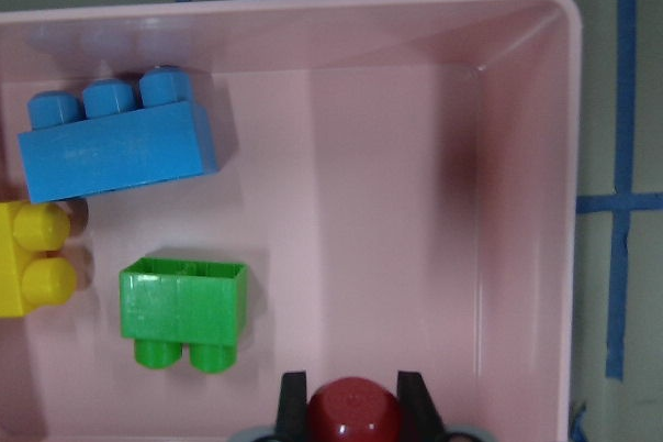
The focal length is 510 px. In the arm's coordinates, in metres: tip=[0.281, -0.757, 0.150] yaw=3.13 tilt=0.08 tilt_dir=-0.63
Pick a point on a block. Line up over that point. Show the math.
Block: at (108, 143)
Spot straight below the gripper: (351, 403)
Offset right in the picture ≈ -0.124 m
Offset up in the picture ≈ 0.094 m
Picture right, in the arm's axes = (cos(yaw), sin(yaw)) = (cos(3.13), sin(3.13)) = (-1.000, 0.012)
Picture up, in the arm's axes = (-sin(yaw), cos(yaw)) = (-0.012, -1.000)
Move = offset right × picture right + offset up × picture up = -0.124 × (-1.000, 0.012) + 0.094 × (-0.012, -1.000) = (0.123, -0.095) m
Target = tip + move = (0.281, -0.757) + (0.123, -0.095) = (0.404, -0.852) m
Distance to move = √(0.123² + (-0.095)²) = 0.155 m
Lined up before moving (within 0.02 m)? 0.155 ≥ 0.02, so no
